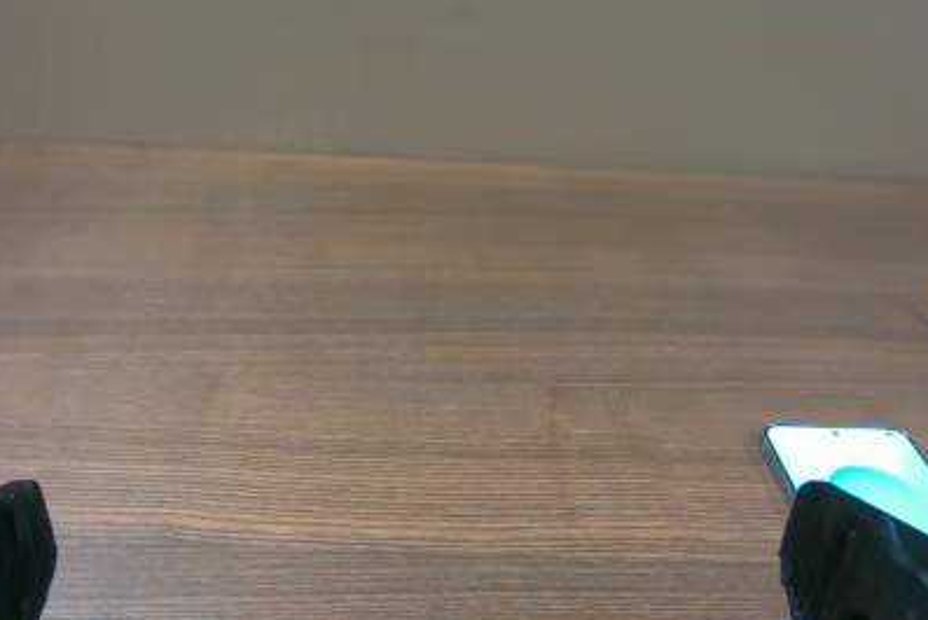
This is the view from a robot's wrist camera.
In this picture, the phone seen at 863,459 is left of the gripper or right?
Right.

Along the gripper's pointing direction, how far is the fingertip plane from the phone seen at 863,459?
About 7.7 in.

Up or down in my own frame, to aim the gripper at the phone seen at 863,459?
Down.

